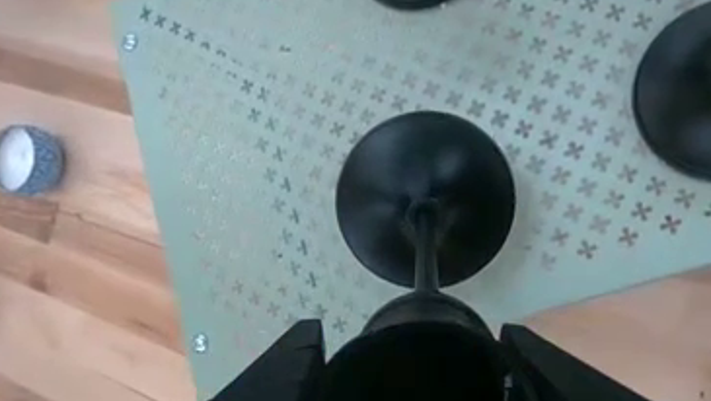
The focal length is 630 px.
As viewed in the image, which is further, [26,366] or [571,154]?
[26,366]

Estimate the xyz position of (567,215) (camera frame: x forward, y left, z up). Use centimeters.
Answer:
(26.0, -8.7, -0.6)

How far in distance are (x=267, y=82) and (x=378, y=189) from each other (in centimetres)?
10.9

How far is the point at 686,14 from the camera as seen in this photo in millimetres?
245

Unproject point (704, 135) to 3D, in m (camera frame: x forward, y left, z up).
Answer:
(0.233, -0.127, 0.023)

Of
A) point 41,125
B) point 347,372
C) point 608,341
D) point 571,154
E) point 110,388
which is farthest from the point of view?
point 41,125

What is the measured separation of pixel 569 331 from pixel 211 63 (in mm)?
270

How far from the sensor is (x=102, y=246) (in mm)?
557

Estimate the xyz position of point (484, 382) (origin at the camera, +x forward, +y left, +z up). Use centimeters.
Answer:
(8.6, -1.8, -2.5)

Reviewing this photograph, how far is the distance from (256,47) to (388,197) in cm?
13.2

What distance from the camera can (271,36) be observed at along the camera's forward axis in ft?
1.07

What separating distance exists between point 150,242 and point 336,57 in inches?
11.74

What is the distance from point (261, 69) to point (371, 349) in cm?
25.7

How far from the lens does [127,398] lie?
20.79 inches

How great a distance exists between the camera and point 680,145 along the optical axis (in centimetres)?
23.8

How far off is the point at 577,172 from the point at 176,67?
0.21 metres

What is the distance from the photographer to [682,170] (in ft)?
0.79

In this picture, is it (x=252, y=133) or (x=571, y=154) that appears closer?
(x=571, y=154)

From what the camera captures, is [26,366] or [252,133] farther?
[26,366]

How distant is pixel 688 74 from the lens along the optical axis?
237 mm

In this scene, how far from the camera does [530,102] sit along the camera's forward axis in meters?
0.27

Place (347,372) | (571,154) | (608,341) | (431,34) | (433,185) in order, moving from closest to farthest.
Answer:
(347,372) < (433,185) < (571,154) < (431,34) < (608,341)

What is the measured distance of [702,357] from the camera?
1.206 ft
